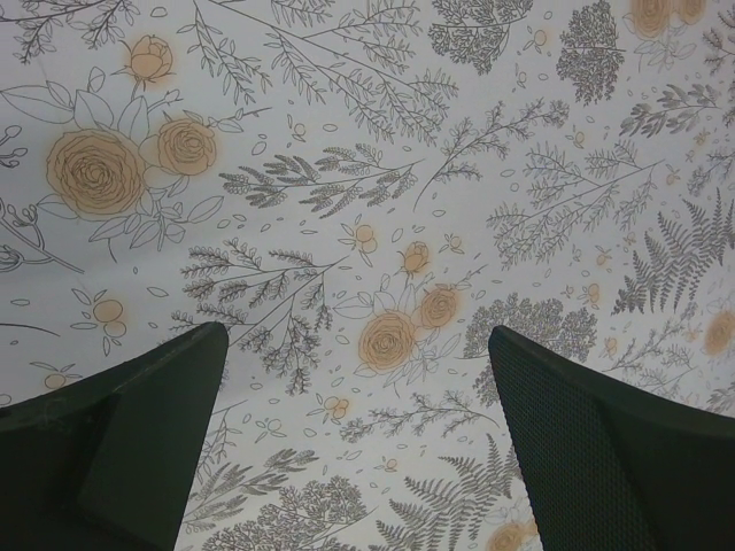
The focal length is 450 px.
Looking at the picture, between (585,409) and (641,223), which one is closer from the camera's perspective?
(585,409)

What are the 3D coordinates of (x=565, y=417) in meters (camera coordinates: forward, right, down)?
(0.093, 0.043, 0.029)

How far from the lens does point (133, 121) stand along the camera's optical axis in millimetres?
202

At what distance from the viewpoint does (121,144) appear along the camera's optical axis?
0.664 feet

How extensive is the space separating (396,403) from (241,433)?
10.2 centimetres

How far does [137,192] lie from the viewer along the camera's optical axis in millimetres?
210

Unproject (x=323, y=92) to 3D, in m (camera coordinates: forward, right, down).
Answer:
(0.232, -0.018, -0.097)

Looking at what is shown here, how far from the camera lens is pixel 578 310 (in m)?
0.347

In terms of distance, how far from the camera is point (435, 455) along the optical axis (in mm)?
326

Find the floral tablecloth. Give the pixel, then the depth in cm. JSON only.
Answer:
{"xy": [379, 207], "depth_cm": 26.0}

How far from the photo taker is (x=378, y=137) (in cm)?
24.9

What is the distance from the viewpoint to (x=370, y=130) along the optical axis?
24.6cm

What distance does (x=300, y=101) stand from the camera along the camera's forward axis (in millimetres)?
228

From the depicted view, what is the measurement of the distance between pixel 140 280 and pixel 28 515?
0.170 meters

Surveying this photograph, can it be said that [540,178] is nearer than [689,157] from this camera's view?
Yes

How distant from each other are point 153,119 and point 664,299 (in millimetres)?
413

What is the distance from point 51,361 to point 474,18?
11.30 inches
